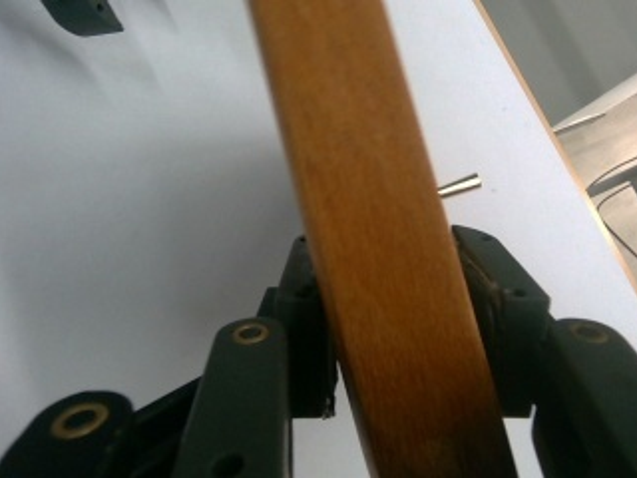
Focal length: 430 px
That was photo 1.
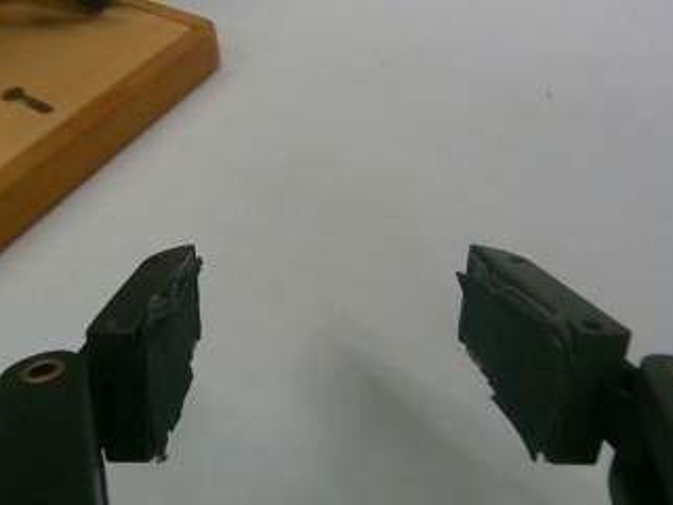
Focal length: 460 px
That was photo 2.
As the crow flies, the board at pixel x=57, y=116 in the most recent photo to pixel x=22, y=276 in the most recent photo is 6.3 cm.
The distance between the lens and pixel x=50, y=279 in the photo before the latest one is 16.5 cm.
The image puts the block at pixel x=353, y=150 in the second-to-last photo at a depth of 7.4 cm.
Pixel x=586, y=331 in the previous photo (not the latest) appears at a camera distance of 7.0 cm.
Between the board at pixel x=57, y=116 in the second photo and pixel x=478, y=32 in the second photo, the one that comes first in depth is the board at pixel x=57, y=116 in the second photo.
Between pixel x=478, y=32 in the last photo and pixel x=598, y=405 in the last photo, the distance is 22.7 cm.
